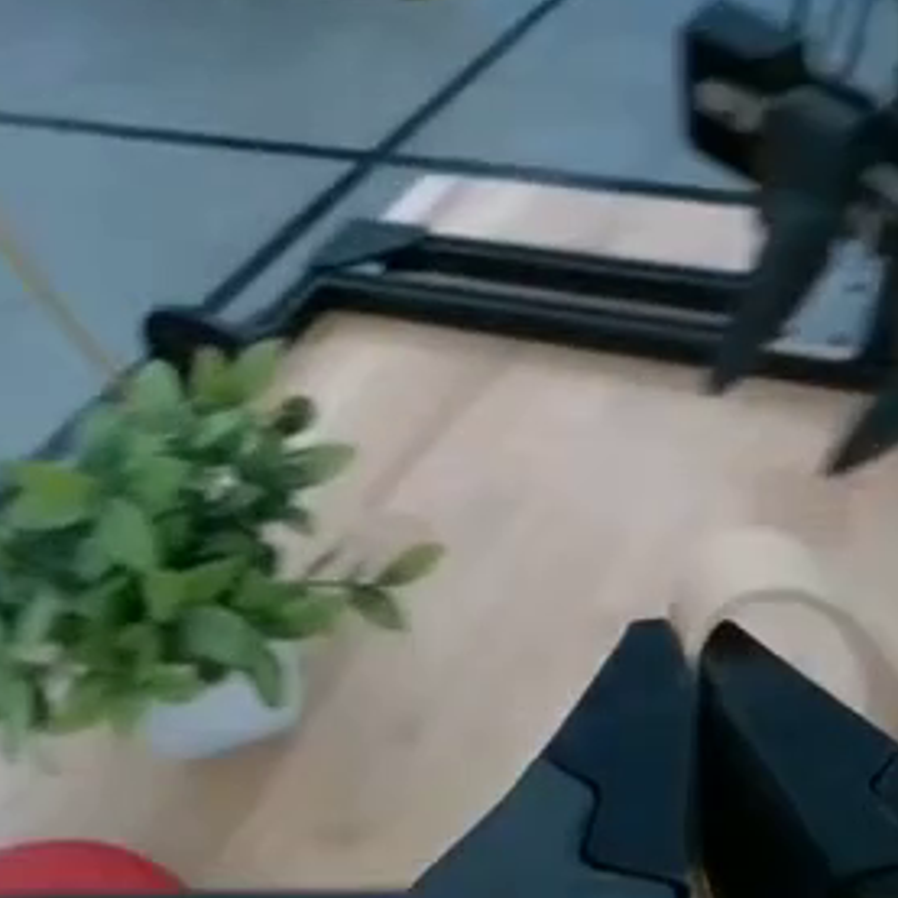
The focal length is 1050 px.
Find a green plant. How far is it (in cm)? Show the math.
Location: (118, 601)
Opposite edges: (79, 428), (209, 682)
Apparent size = √((209 - 79)² + (682 - 428)²) = 285 px
True size ≈ 9.0 cm
Distance from the camera = focal length · true size / apparent size = 1050 · 9.0 / 285 = 33.2 cm
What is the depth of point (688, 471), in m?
0.529
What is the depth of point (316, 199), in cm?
266.1
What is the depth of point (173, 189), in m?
2.769
